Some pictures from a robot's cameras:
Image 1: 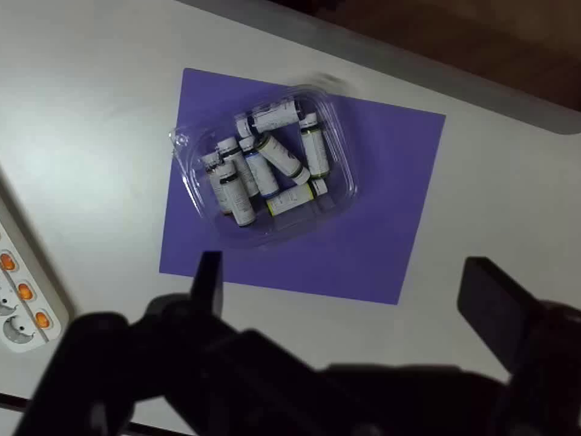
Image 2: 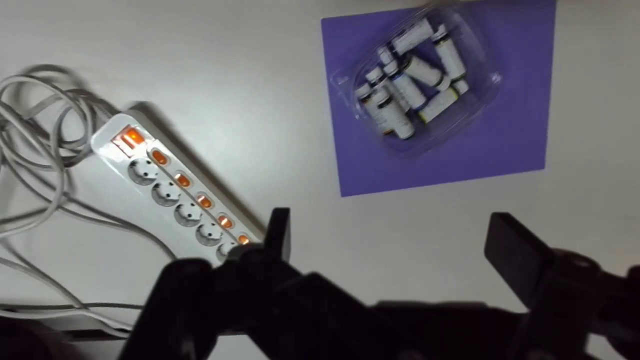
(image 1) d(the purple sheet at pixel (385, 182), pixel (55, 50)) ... 424mm.
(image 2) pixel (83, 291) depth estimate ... 592mm.
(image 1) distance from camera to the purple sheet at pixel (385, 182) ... 578mm.
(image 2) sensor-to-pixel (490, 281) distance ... 652mm.
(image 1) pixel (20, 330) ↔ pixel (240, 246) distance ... 301mm.
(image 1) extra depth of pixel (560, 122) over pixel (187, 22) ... 87mm.
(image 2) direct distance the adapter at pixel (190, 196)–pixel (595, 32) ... 621mm.
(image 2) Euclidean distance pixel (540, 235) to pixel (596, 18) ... 340mm.
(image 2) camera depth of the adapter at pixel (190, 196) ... 519mm.
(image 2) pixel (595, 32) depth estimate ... 523mm.
